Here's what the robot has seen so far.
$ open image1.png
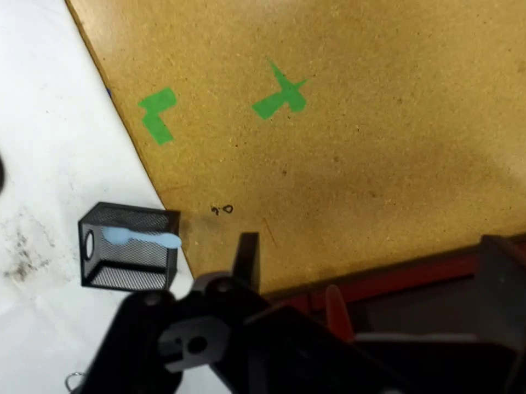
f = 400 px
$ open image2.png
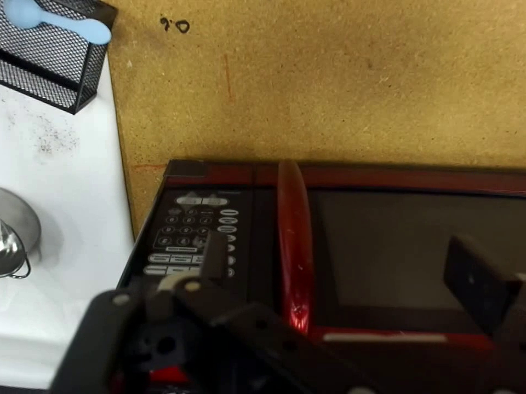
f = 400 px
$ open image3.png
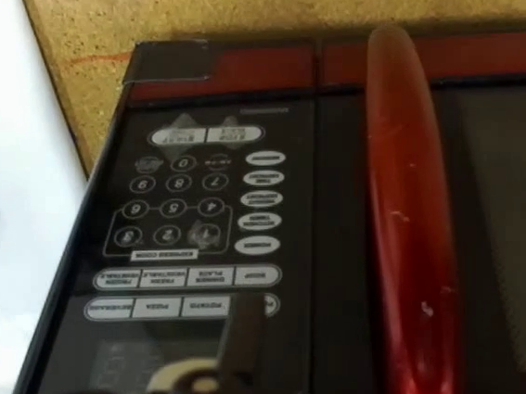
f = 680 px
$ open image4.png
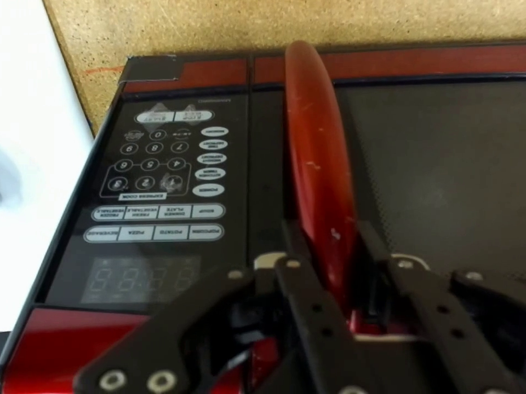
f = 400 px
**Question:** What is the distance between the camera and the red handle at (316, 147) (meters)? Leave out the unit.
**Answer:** 0.172

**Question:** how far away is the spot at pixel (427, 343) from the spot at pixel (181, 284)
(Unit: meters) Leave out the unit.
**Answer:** 0.114

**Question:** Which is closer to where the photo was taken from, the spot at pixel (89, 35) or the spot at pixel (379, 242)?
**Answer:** spot at pixel (379, 242)

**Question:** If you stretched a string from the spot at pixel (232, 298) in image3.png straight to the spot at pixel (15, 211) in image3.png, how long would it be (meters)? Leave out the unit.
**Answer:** 0.312

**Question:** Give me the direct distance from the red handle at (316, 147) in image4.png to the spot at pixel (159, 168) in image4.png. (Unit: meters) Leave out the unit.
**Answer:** 0.104

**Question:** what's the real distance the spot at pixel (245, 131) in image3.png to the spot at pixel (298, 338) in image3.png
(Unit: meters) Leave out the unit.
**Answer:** 0.118

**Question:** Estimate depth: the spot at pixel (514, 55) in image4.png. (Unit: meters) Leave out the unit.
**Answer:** 0.299

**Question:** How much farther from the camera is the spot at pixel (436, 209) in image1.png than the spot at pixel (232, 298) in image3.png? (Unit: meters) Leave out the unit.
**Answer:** 0.293

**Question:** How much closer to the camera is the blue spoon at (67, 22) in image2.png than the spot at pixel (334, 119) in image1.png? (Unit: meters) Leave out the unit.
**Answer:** 0.140

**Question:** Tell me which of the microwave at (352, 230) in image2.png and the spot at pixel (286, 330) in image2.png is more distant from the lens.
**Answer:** microwave at (352, 230) in image2.png

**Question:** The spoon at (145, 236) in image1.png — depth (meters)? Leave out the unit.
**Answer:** 0.522

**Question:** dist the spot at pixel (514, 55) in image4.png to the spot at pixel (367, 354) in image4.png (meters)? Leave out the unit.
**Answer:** 0.298

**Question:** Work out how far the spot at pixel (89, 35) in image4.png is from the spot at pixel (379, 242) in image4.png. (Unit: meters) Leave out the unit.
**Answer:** 0.305

